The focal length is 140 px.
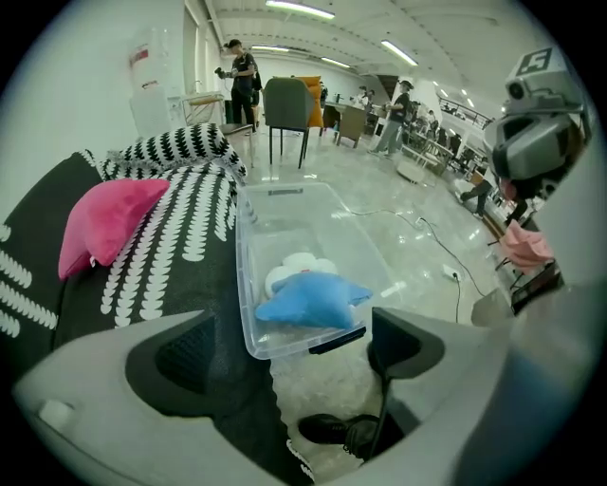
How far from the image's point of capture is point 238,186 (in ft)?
1.915

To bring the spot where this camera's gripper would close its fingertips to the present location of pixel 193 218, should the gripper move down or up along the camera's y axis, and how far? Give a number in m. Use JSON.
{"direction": "up", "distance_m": 0.110}

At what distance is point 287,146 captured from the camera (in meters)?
1.987

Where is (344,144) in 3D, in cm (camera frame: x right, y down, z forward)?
(95.3, -212.1, 275.4)

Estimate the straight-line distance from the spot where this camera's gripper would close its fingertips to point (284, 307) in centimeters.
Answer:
26.8

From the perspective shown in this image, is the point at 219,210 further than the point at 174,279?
Yes

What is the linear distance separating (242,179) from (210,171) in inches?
6.74

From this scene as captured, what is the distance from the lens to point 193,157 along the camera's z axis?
17.68 inches

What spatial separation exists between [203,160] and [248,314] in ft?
1.935

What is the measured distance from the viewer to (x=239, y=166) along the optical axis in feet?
1.872

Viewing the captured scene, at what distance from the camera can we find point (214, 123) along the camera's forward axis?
42.8 cm

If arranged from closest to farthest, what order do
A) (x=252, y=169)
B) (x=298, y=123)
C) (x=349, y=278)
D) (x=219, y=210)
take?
(x=219, y=210), (x=349, y=278), (x=298, y=123), (x=252, y=169)

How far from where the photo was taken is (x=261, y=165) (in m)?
1.351

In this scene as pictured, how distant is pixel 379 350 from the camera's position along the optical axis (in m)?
0.082

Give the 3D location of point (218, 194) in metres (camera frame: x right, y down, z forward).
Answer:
(-0.279, -0.156, 0.430)

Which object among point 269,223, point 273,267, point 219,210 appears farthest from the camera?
point 269,223

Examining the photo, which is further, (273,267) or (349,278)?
(273,267)

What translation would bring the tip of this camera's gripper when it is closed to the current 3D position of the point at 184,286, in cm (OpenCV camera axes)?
(-22.7, 3.2, 10.7)

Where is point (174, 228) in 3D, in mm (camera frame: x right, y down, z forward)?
(-309, -30, 282)

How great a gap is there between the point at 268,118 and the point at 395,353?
1.590 metres

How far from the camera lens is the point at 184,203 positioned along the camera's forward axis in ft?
1.107

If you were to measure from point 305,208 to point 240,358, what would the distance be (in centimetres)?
69.1

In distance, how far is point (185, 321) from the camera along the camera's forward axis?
0.218ft

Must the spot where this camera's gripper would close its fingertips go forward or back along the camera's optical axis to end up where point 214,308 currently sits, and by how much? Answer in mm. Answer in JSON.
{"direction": "forward", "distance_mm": 120}

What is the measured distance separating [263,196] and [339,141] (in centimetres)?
281.1

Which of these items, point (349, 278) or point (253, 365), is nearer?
point (253, 365)

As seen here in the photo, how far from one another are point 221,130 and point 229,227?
3.286 ft
